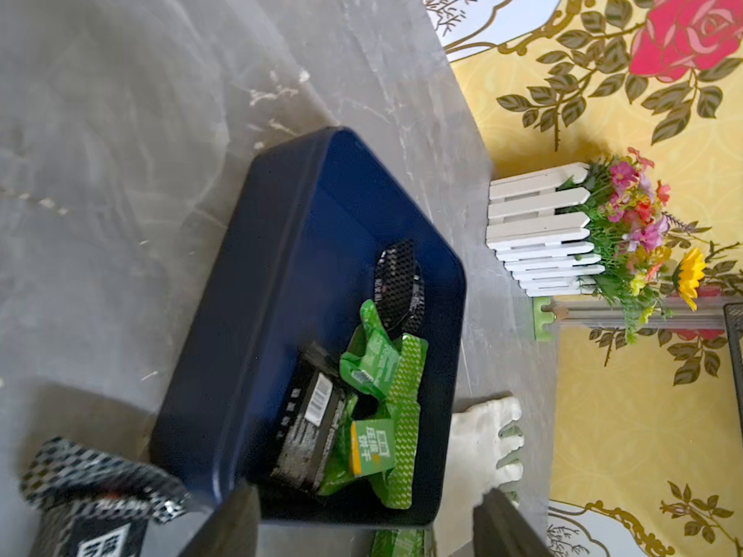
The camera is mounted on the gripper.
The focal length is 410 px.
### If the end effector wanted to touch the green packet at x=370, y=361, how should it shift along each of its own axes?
right 8 millimeters, down 89 millimeters, forward 170 millimeters

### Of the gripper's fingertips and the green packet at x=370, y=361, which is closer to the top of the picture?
the green packet at x=370, y=361

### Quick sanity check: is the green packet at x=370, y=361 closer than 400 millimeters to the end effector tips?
yes

